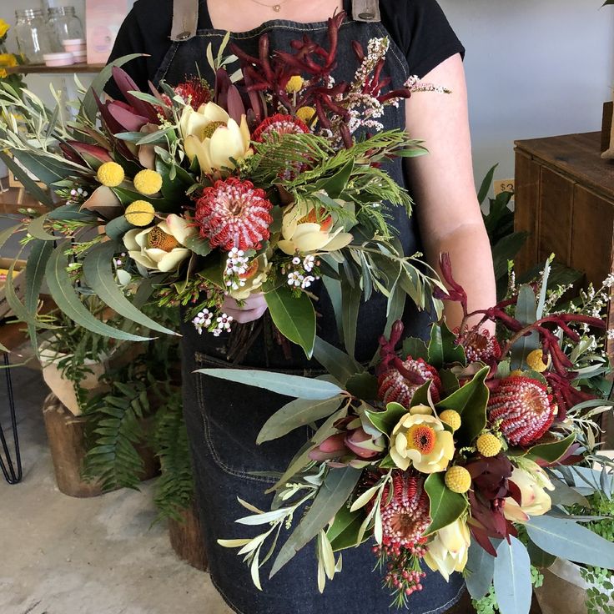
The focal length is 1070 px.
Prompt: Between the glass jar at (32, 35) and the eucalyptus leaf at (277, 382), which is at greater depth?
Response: the glass jar

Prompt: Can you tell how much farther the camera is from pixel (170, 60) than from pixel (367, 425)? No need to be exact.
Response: about 0.4 m

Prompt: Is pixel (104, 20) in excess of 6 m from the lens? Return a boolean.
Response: false

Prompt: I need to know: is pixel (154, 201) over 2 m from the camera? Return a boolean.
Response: false

